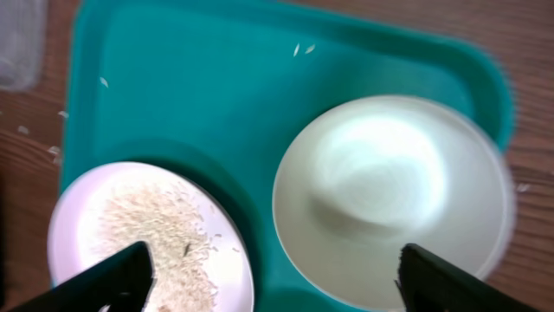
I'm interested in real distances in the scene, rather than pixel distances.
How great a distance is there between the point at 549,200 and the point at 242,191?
20.0 cm

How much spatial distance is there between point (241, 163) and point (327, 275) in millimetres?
98

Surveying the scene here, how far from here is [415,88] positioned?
6.98 inches

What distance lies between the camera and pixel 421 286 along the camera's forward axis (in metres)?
0.081

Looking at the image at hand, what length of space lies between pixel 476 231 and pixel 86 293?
170 millimetres

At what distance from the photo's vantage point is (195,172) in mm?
223

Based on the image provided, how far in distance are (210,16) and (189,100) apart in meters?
0.062

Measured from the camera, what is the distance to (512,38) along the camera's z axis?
16.6cm

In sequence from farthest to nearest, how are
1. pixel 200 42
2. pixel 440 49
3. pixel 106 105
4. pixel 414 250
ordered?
1. pixel 106 105
2. pixel 200 42
3. pixel 440 49
4. pixel 414 250

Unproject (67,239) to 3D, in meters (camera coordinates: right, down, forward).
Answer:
(-0.182, 0.074, 0.244)

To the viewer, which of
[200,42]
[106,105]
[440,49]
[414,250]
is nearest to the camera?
[414,250]

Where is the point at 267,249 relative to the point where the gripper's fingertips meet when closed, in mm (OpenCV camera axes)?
(-6, 39, 124)

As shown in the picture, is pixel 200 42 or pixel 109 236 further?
pixel 109 236

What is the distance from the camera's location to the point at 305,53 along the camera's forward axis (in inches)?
7.45

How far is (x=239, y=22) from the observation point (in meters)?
0.194

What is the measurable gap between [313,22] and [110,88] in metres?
0.169

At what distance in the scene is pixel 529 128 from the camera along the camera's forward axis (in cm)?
17.0

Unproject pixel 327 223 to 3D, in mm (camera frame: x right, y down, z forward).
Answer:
(36, 46, 190)

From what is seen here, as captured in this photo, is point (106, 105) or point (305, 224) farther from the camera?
point (106, 105)

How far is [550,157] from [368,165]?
0.108 m

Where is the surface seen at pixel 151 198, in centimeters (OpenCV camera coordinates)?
(-9.8, 3.5, 22.4)

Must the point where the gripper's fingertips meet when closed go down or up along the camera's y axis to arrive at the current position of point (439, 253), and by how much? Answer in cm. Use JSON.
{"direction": "down", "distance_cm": 2.4}

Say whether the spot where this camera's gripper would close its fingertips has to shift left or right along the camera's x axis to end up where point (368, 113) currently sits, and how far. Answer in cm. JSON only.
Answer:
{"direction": "right", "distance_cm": 5.0}

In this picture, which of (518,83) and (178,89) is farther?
(178,89)

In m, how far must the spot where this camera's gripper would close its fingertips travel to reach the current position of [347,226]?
0.110

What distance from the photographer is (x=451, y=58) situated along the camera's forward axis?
0.534 ft

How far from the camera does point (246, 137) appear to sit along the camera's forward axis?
209 mm
